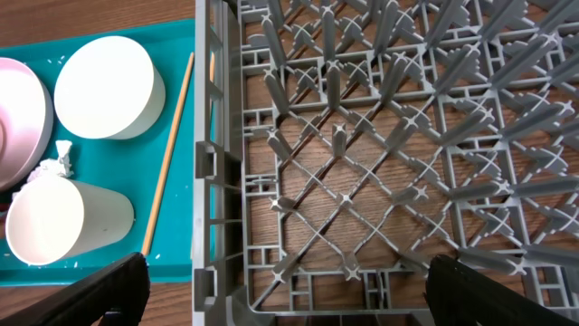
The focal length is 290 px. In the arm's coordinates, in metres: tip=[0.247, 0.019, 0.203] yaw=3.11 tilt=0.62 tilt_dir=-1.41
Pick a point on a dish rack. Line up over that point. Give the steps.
Dish rack: at (363, 136)
Spot straight below the gripper: (313, 234)
Gap right in the image ≈ 0.051 m
Gap up in the image ≈ 0.099 m
Image right, in the arm's axes = (cos(yaw), sin(yaw)) = (cos(3.11), sin(3.11)) = (-1.000, 0.032)
Image up, in the arm's axes = (-sin(yaw), cos(yaw)) = (-0.032, -1.000)
Move = gap right · image right + gap up · image up = 0.051 · (-1.000, 0.032) + 0.099 · (-0.032, -1.000) = (-0.054, -0.097) m
Target = tip + move = (0.247, 0.019) + (-0.054, -0.097) = (0.193, -0.078) m
Distance to move = √((-0.054)² + (-0.097)²) = 0.111 m
Lined up to begin with (within 0.02 m)? 0.111 ≥ 0.02, so no
